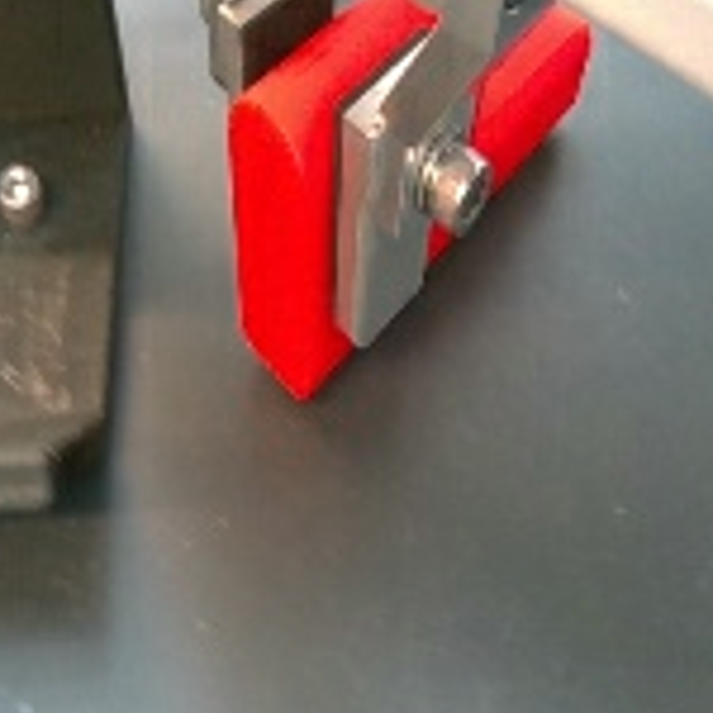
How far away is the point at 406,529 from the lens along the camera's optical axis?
147 mm

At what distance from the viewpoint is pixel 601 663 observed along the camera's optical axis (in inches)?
5.44

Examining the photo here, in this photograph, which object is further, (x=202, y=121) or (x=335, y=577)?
(x=202, y=121)

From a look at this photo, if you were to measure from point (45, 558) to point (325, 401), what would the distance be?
6.2 cm

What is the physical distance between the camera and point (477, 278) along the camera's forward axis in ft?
0.59

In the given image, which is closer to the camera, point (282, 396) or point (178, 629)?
point (178, 629)

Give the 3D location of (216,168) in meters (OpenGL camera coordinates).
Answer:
(-0.036, 0.036, -0.189)

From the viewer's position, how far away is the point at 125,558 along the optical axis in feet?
0.46

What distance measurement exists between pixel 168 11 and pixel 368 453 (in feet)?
0.41

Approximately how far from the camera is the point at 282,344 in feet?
0.50

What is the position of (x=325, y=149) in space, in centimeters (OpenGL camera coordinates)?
(-0.6, 2.7, -12.8)

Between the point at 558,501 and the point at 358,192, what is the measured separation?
64 mm

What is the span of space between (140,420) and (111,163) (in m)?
0.05

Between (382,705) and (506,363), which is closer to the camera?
(382,705)

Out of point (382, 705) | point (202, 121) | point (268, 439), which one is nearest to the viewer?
point (382, 705)

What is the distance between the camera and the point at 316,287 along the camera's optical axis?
142 mm

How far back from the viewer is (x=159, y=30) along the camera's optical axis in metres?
0.21

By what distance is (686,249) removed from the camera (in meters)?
0.19

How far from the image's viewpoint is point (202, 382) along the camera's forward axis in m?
0.16

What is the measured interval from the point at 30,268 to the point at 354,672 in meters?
0.10

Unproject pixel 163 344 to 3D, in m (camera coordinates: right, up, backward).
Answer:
(-0.043, 0.002, -0.163)

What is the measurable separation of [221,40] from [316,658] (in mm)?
86

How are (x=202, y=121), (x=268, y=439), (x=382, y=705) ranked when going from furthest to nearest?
(x=202, y=121) > (x=268, y=439) > (x=382, y=705)
